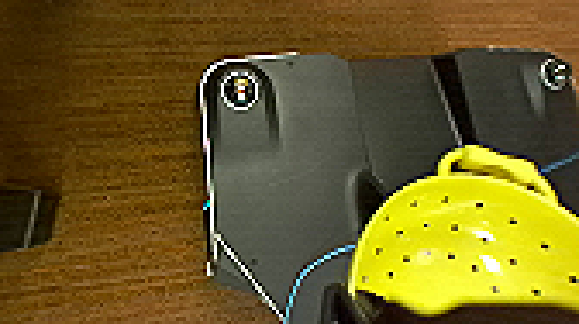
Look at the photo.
Camera-to-point <218, 118> range? In meters, please.
Answer:
0.438 m.
Find the distance between point <573, 36> and the camera. In meters, please.
Answer:
0.941 m.
between point <101, 301> and point <346, 32> which is further from camera
Answer:
Point <346, 32>.
Need the farther of point <129, 284> and point <311, 156> from the camera.
Answer:
Point <129, 284>.
